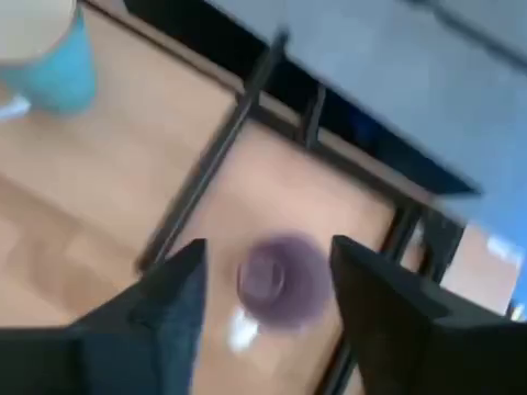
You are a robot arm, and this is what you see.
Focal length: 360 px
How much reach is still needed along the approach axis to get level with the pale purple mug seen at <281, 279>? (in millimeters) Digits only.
168
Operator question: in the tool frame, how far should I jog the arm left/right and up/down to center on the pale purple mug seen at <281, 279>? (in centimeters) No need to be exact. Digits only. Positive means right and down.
[+3, +12]
